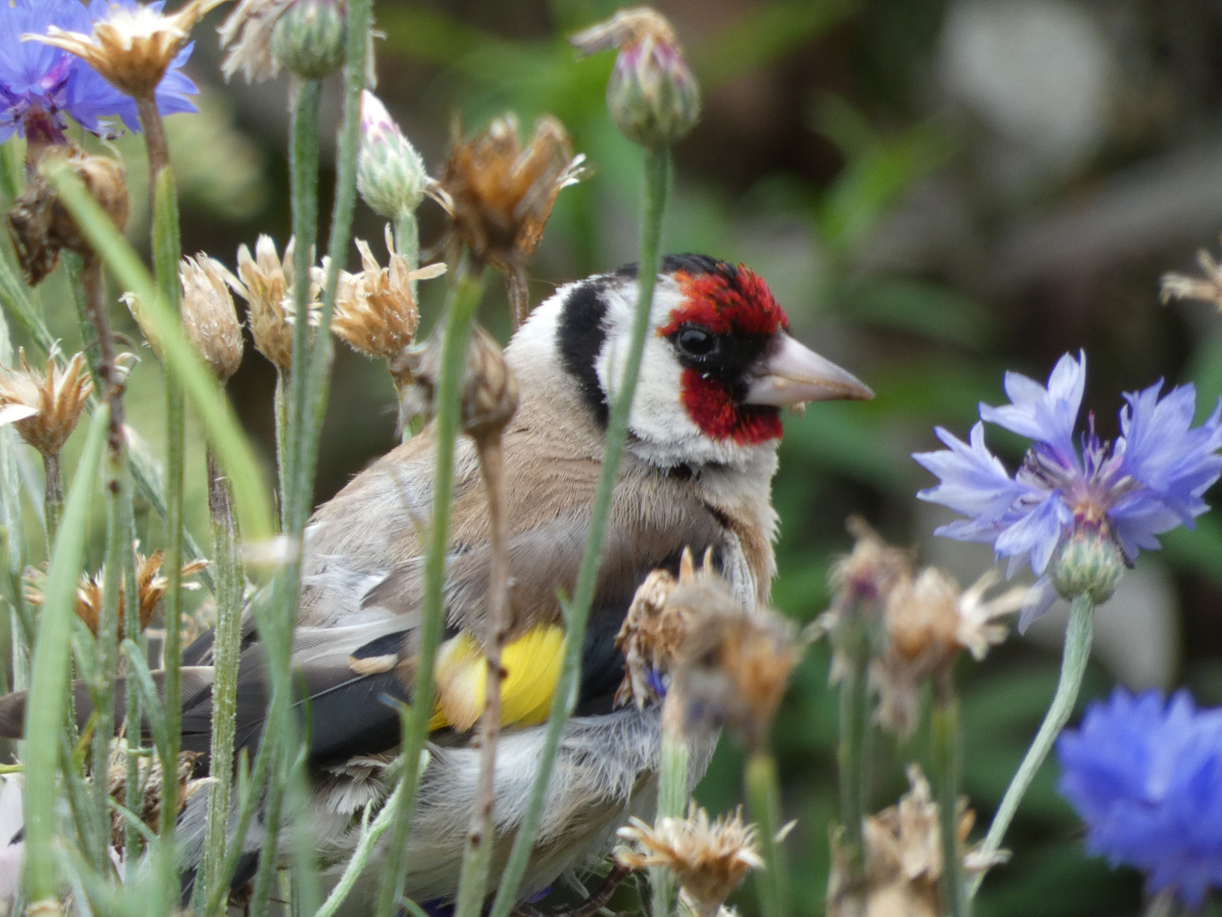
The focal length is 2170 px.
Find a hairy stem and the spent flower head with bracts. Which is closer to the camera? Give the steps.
Hairy stem: at (1049, 723), depth ≈ 22.9 cm
Spent flower head with bracts: at (506, 196), depth ≈ 19.8 cm
Depths: 19.8 < 22.9
Answer: spent flower head with bracts
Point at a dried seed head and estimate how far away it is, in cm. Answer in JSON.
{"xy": [98, 586], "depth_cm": 25.9}
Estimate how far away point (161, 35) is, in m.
0.225
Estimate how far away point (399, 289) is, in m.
0.292
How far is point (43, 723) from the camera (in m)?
0.189
